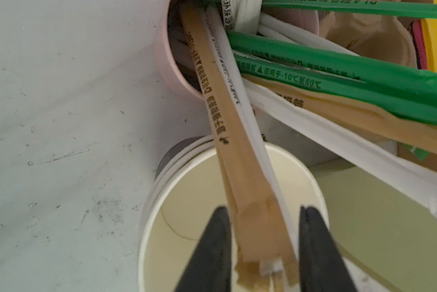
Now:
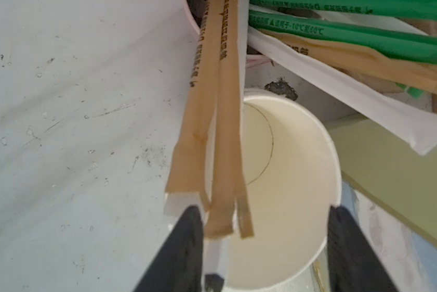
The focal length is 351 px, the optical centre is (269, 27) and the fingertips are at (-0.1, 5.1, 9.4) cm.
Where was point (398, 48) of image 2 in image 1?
[406, 108]
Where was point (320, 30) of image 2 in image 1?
[317, 83]
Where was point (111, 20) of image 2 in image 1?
[70, 54]
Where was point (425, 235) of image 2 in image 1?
out of view
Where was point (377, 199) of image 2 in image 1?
[370, 270]
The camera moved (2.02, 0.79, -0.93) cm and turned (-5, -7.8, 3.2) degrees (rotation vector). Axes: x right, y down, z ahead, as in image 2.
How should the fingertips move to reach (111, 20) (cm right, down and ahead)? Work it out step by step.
Same point in image 1: (70, 54)
Lens distortion: small
Without the rotation = (70, 54) rotated by (5, 7.8, -3.2) degrees = (130, 32)
Shift in x = 130 - 111 = 19 px
Pixels from centre = 130 - 269 = -139 px
Depth = (focal length · move right - pixels from centre · move ahead) / shift = (351 · 2.02 - (-139) · (-0.93)) / 19 = (709.02 - 129.27) / 19 = 579.75 / 19 = 30.5 cm
Right of the camera = (x - centre x) · depth / focal length = (111 - 269) · 30.5 / 351 = -13.7 cm
Down from the camera = (y - centre y) · depth / focal length = (20 - 27) · 30.5 / 351 = -0.6 cm
From the fingertips = (right, down, depth) - fingertips = (-13.7, -0.6, 30.5) - (-0.1, 5.1, 9.4) = (-13.6, -5.7, 21.1) cm
Between the fingers? no
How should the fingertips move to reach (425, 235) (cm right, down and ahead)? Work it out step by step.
Same point in image 1: out of view, so can't triangulate
Depth ≈ 12.9 cm
Right of the camera ≈ 5.8 cm
Down from the camera ≈ 7.1 cm
From the fingertips = (right, down, depth) - fingertips = (5.8, 7.1, 12.9) - (-0.1, 5.1, 9.4) = (5.9, 2.0, 3.5) cm
Between the fingers? no
